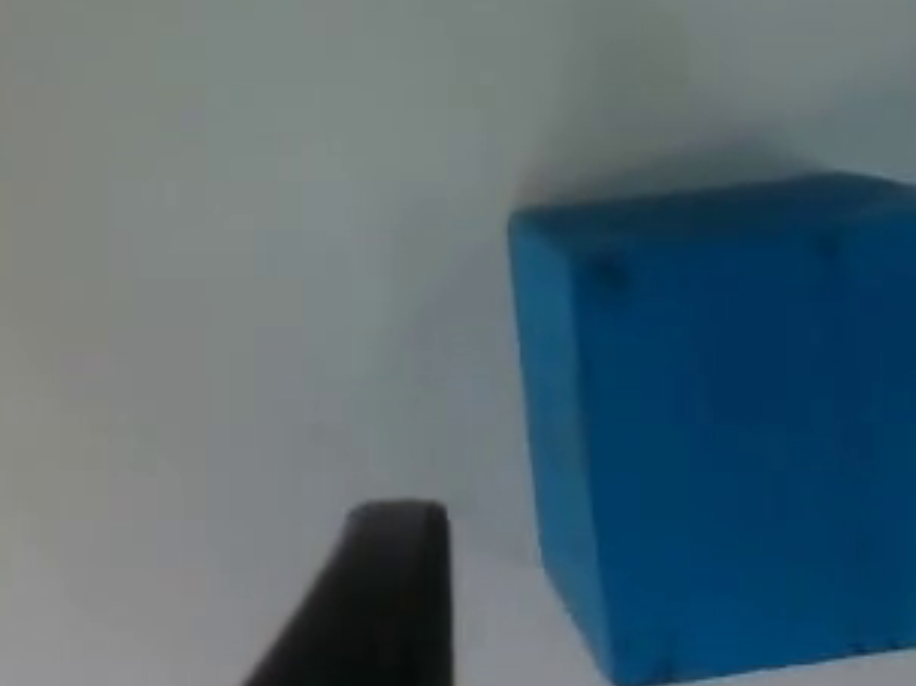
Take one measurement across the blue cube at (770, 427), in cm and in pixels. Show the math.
True size ~ 6.0 cm
Edges: (740, 187), (801, 664)
Size in the image = sqrt((801 - 740)**2 + (664 - 187)**2) = 481 px
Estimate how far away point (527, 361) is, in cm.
24.1
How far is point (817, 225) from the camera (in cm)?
20.9
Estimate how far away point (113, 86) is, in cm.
24.1
